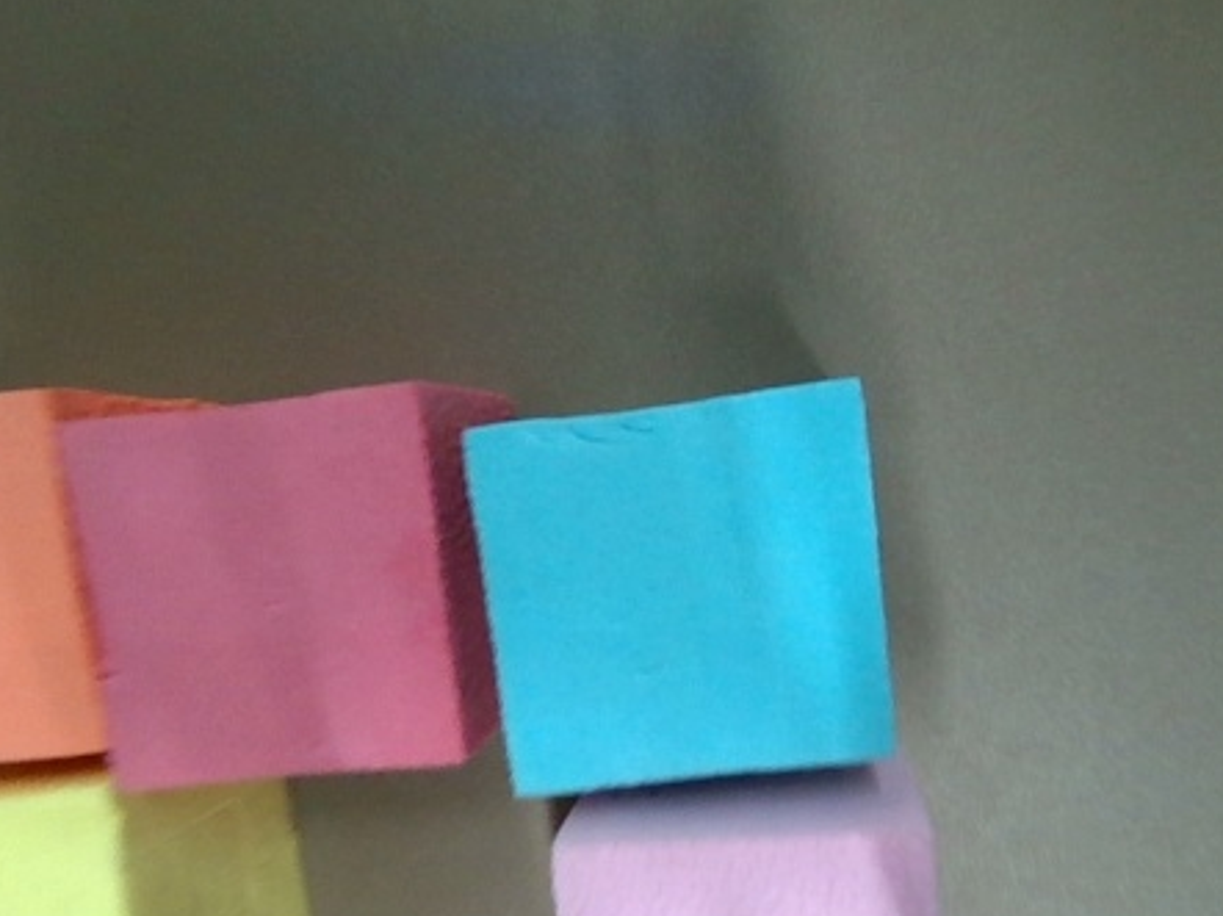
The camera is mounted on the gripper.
I'm about to grab the blue block. How wide is it (cm)?
About 5.9 cm.
How far from the camera would you say the blue block is (cm)?
16.1 cm from the camera.
